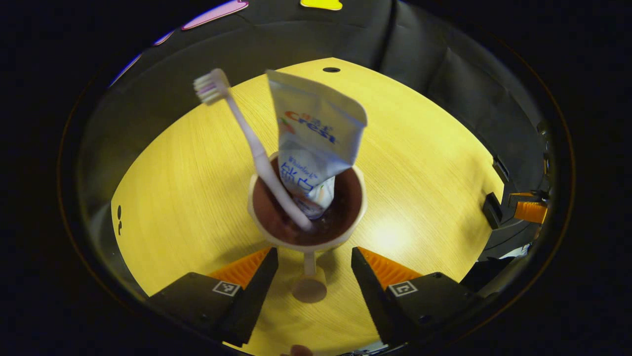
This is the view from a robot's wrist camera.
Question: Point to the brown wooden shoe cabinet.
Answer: I can't tell, because I don't see any brown wooden shoe cabinet.

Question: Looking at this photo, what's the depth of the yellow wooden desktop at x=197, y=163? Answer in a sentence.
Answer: Along the camera's viewing axis, the yellow wooden desktop at x=197, y=163 is 9.1 inches out.

